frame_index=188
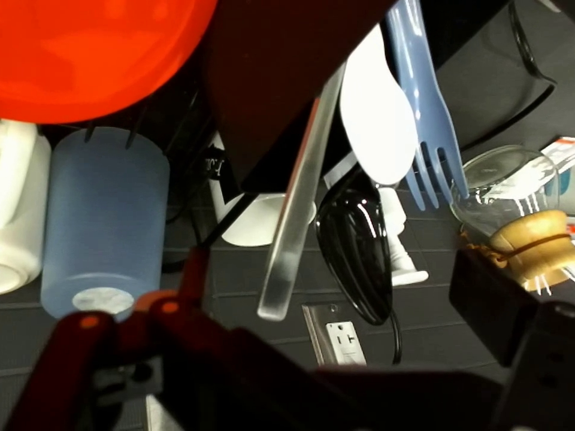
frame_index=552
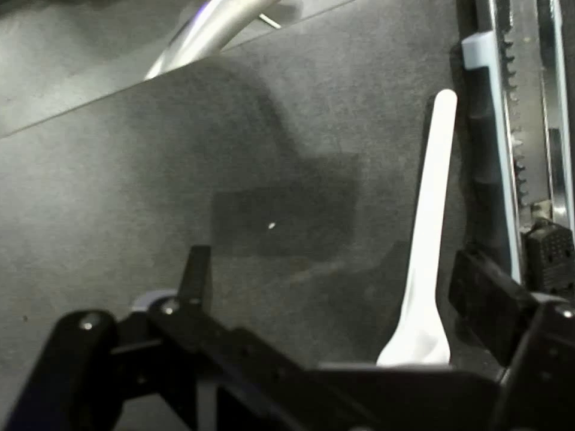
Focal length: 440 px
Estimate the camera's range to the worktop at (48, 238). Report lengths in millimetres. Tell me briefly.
Roughly 175 millimetres.
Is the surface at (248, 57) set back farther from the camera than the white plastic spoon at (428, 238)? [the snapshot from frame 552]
nope
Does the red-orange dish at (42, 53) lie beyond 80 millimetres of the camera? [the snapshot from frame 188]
yep
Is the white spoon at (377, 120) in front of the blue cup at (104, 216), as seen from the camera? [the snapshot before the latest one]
yep
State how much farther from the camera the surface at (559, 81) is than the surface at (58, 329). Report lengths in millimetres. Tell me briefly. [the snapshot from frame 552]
Approximately 66 millimetres.
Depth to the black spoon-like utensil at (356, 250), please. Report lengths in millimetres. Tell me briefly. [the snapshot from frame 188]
It's 213 millimetres away.
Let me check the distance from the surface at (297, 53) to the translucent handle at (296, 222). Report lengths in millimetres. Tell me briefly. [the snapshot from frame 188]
It's about 71 millimetres.
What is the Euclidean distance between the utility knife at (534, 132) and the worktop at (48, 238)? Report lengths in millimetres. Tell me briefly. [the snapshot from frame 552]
Around 193 millimetres, point to point.
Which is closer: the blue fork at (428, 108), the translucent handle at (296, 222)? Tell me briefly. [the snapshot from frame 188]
That's the translucent handle.
